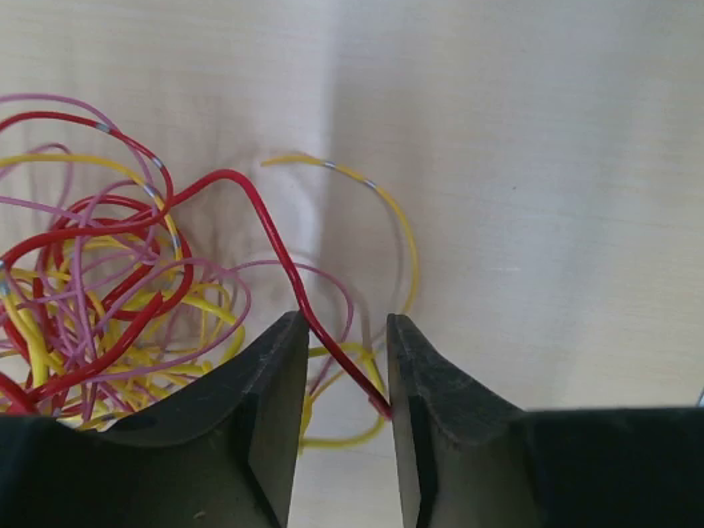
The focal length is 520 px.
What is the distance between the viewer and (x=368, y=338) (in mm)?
176

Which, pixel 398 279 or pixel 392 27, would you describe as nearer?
pixel 392 27

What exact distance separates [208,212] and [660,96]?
136 millimetres

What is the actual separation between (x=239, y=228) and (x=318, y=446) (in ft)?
0.278

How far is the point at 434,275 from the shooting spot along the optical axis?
0.165 meters

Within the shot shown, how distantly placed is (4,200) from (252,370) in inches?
4.67

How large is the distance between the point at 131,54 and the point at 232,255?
6.6 centimetres

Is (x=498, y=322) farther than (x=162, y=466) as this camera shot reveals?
Yes

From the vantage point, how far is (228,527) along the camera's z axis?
0.233ft

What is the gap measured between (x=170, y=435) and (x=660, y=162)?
0.145 metres

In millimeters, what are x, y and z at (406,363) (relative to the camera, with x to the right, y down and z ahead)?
(11, 19, 102)

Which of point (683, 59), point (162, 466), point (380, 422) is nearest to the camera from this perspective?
point (162, 466)

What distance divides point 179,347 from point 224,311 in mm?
28

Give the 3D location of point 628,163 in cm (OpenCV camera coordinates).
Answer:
(7.9, -2.9, 14.6)

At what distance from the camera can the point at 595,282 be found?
0.525 feet

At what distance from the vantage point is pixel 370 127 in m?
0.151

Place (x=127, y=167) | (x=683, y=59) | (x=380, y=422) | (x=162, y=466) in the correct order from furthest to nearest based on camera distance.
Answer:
(x=380, y=422) → (x=127, y=167) → (x=683, y=59) → (x=162, y=466)

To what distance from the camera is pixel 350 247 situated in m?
0.165

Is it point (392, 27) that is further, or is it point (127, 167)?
point (127, 167)

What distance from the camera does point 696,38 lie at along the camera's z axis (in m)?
0.133

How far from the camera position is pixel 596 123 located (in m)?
0.144

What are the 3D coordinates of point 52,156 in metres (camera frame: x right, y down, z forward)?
(-0.089, -0.032, 0.157)

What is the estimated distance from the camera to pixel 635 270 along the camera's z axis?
157 mm
